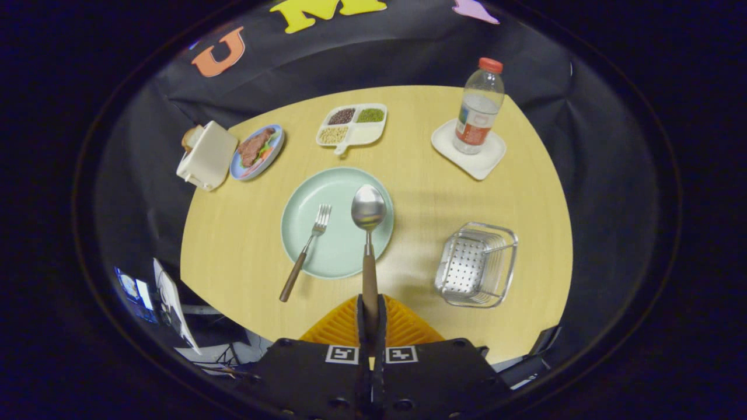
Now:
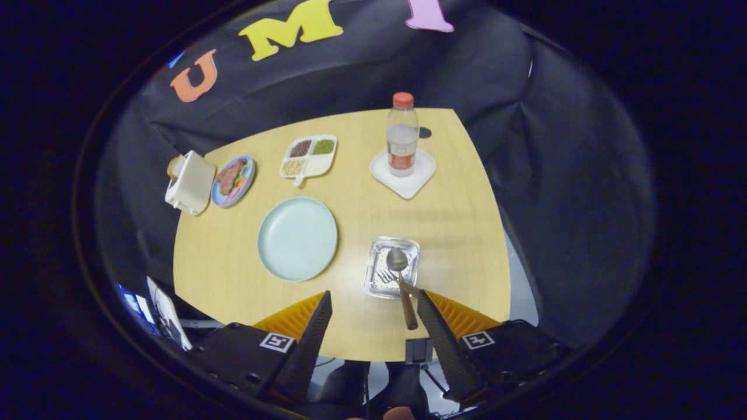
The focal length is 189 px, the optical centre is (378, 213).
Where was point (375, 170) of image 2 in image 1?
[438, 143]
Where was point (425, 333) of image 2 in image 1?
[481, 343]
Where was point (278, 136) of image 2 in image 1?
[314, 105]
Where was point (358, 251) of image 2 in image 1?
[418, 241]
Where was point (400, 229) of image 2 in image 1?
[470, 215]
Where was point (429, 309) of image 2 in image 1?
on the gripper
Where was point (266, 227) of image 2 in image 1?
[296, 201]
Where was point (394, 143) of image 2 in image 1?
[474, 110]
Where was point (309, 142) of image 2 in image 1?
[352, 110]
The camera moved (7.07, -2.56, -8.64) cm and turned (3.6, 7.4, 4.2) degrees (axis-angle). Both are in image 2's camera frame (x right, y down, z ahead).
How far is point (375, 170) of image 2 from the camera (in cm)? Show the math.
Match in image 1: (438, 143)
Lens distortion: too large to triangulate
Depth by eye ≈ 44.5 cm
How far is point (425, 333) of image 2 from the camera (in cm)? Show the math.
Match in image 1: (481, 343)
Lens distortion: too large to triangulate
Depth by eye ≈ 28.5 cm
